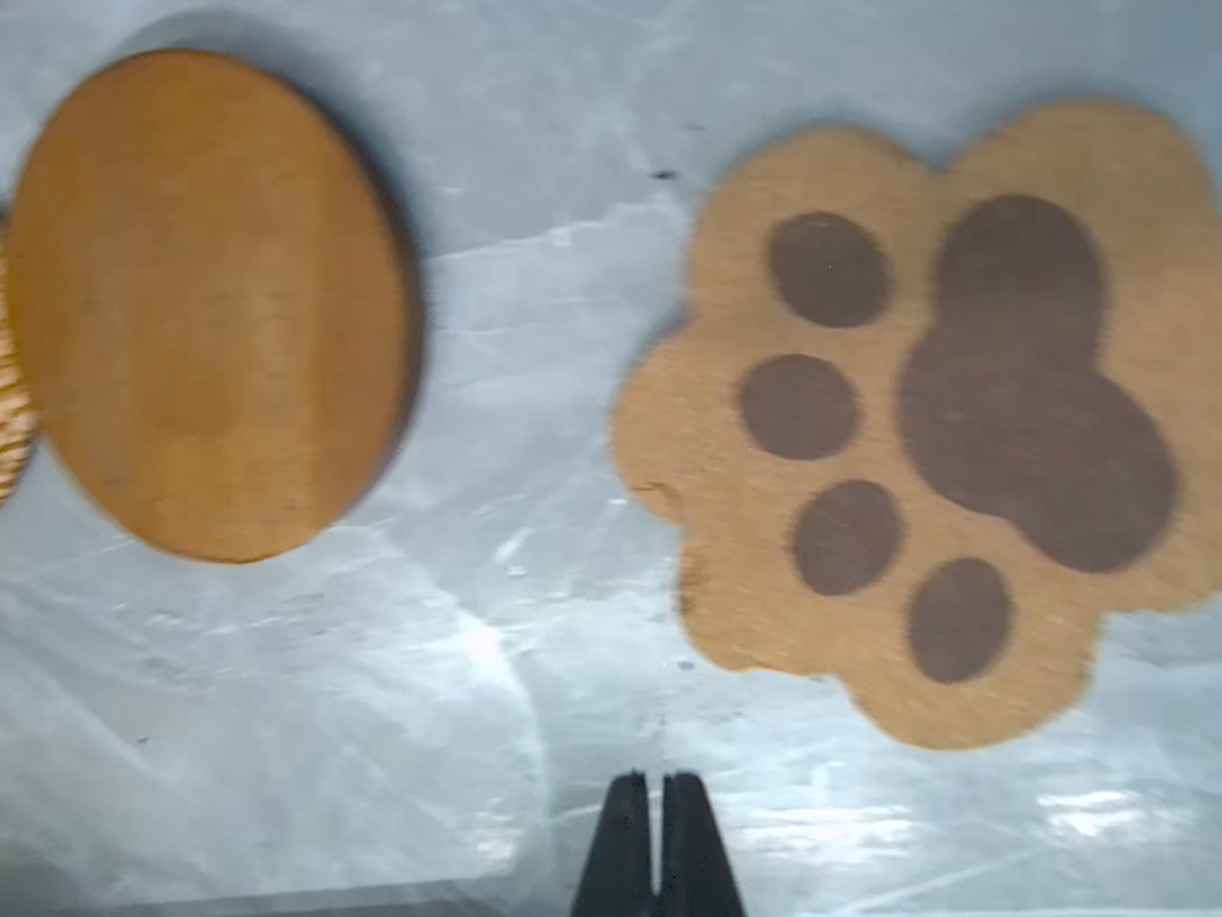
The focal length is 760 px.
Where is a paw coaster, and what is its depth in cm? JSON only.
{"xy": [961, 435], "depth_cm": 14.8}
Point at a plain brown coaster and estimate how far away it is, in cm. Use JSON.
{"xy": [208, 256], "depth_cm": 17.3}
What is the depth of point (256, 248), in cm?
17.0
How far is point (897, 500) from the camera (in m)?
0.152
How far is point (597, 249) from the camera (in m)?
0.163
